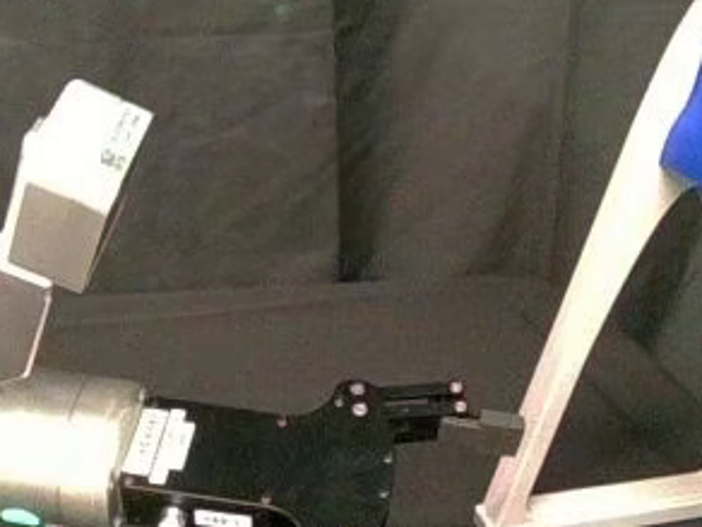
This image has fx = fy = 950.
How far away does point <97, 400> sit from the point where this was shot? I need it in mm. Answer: Approximately 341 millimeters.
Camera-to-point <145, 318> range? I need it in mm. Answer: The depth is 734 millimeters.
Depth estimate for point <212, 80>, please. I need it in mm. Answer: 729 millimeters or so.
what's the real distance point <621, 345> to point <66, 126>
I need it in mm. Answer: approx 548 millimeters
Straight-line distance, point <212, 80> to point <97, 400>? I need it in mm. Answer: I get 430 millimeters.
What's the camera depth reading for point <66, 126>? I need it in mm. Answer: 251 millimeters.
